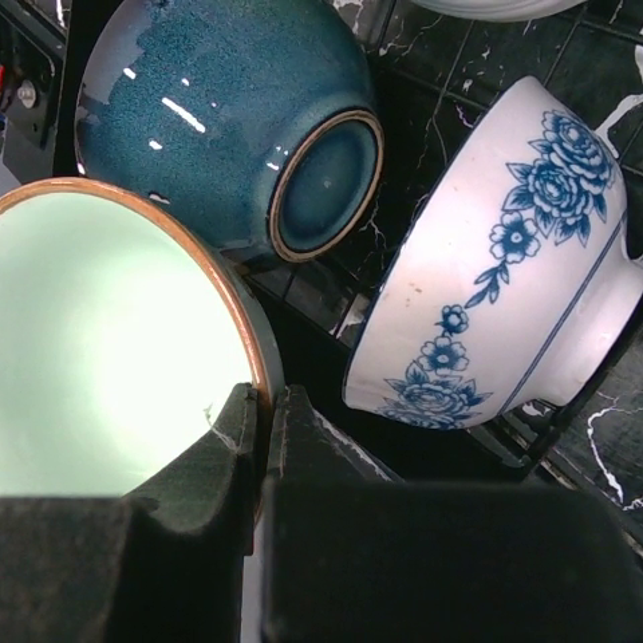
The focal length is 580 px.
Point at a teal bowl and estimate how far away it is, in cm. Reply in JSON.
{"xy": [227, 123], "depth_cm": 17.9}
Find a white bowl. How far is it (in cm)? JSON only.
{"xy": [511, 291], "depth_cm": 14.1}
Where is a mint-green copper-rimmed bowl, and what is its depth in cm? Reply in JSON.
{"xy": [105, 334], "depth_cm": 19.1}
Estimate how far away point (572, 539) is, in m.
0.03
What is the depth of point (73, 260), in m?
0.18
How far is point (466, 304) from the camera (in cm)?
14.2
